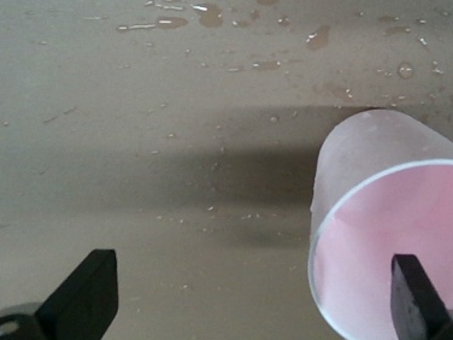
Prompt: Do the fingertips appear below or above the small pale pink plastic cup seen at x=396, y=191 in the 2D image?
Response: Below

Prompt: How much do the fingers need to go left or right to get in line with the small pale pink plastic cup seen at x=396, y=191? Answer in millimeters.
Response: Right 65 mm

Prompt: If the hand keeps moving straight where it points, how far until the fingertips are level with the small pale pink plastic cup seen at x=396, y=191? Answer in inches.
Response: 2.6 in

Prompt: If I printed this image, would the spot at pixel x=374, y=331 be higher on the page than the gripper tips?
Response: No

